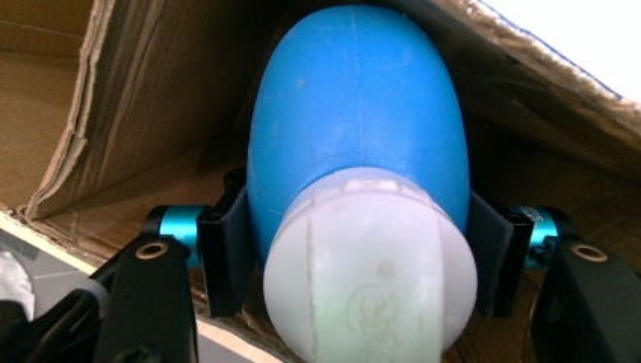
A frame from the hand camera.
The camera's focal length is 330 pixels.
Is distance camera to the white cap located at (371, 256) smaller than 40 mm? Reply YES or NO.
NO.
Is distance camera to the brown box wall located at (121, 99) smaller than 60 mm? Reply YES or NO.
NO.
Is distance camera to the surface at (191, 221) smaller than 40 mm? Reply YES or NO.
NO.
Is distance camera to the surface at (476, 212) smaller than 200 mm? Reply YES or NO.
YES.
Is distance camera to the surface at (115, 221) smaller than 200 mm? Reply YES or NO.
YES.
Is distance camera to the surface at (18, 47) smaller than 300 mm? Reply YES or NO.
YES.
